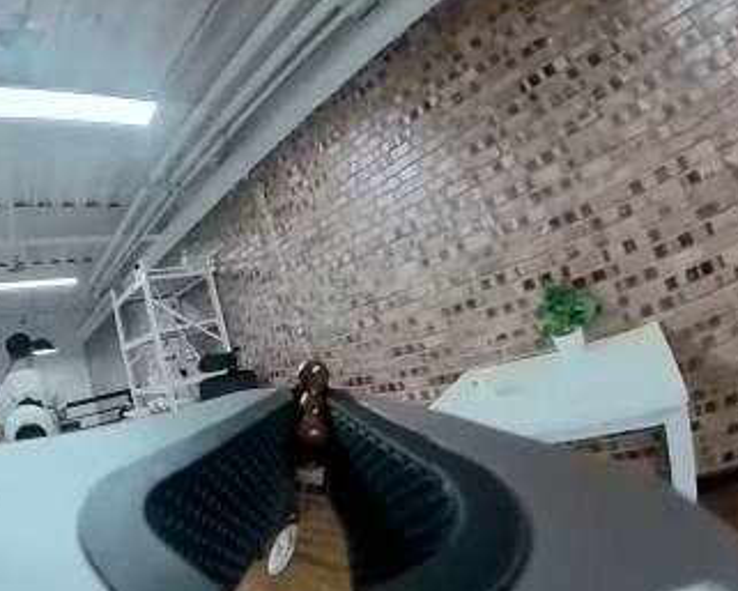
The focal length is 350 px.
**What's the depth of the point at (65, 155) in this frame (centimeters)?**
Roughly 197 centimeters.

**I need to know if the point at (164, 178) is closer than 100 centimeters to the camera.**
no

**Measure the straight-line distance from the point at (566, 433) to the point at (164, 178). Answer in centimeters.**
The distance is about 282 centimeters.

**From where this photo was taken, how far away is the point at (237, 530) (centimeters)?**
I'd estimate 8 centimeters.

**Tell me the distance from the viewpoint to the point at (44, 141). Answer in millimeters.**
Approximately 1716 millimeters.

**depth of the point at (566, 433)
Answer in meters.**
It's roughly 0.82 meters from the lens.

